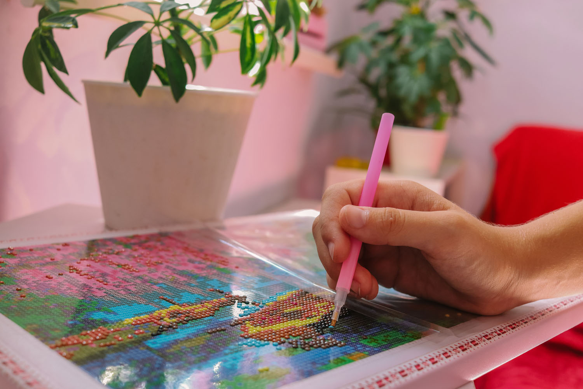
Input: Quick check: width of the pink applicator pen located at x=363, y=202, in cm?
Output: 0.7 cm
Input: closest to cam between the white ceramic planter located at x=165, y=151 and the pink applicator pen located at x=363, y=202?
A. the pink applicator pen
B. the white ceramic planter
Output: A
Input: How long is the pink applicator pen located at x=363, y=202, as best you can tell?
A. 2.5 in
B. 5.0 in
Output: B
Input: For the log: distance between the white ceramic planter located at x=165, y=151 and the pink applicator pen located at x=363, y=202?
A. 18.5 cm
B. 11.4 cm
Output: A
